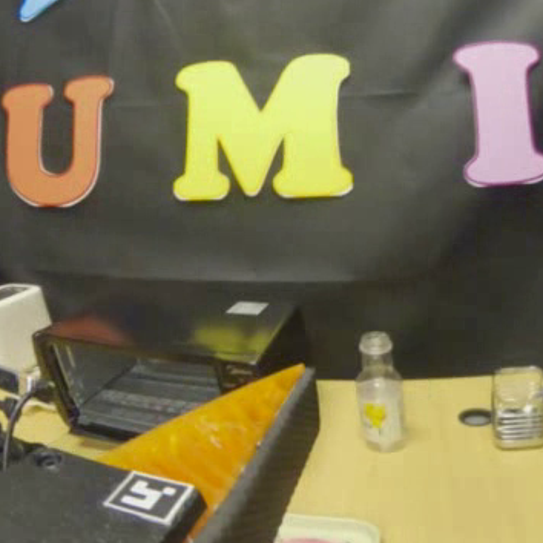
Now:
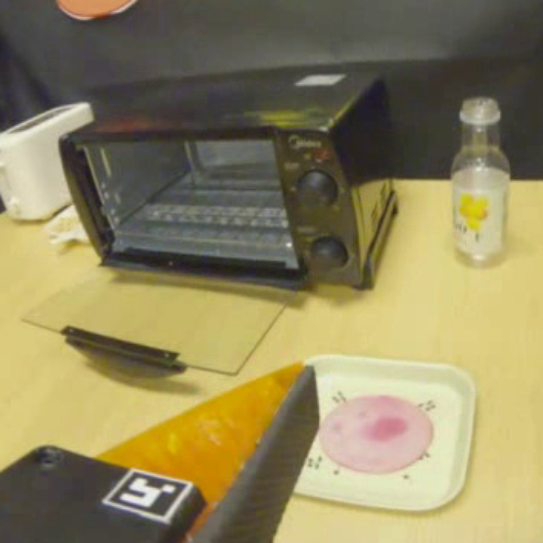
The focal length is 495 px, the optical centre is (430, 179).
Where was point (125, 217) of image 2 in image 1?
[87, 398]
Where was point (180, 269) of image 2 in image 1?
hidden
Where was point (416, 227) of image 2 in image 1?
[333, 422]
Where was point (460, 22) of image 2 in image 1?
[365, 242]
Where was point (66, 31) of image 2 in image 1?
[18, 210]
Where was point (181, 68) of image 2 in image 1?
[124, 264]
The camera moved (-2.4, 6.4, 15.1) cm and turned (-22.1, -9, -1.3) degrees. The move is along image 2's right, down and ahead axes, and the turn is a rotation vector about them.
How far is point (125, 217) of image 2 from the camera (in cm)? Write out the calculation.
Match in image 1: (87, 398)
Lens distortion: too large to triangulate
Depth ≈ 54.2 cm
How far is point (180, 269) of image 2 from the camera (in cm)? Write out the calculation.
Match in image 1: hidden, so can't triangulate
Depth ≈ 51.6 cm
